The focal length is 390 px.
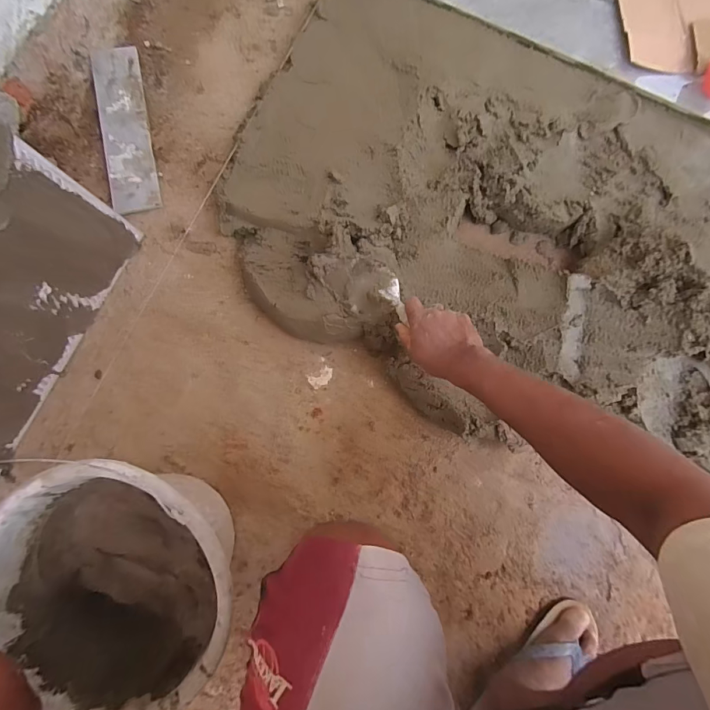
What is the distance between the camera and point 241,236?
671 millimetres

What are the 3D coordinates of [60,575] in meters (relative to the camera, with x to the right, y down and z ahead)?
(-0.373, 0.279, 0.494)

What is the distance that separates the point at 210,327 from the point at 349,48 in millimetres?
535

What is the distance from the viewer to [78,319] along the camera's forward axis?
62.4cm

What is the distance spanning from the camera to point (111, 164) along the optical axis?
67.2 centimetres

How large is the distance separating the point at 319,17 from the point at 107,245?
0.536 metres

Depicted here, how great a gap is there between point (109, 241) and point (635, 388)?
2.743ft

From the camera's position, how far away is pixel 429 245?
646mm

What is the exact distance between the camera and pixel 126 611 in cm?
52.3

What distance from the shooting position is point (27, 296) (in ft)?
1.782

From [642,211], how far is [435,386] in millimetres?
449

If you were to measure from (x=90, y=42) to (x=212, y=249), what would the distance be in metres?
0.449

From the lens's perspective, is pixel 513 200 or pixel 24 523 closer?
pixel 24 523

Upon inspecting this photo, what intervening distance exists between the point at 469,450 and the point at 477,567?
0.598 feet

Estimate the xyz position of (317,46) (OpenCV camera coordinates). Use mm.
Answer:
(-65, -530, 675)

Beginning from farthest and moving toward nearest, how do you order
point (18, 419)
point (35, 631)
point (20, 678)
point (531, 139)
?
point (531, 139), point (18, 419), point (35, 631), point (20, 678)

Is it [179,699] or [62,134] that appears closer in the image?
[179,699]

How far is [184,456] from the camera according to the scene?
0.633 meters

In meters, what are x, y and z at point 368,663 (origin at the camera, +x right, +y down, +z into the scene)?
(0.008, 0.187, 0.238)

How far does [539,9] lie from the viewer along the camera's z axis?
70.2cm

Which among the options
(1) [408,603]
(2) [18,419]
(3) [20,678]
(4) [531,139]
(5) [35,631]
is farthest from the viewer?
(4) [531,139]

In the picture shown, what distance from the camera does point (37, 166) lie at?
19.24 inches

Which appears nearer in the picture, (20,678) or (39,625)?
(20,678)
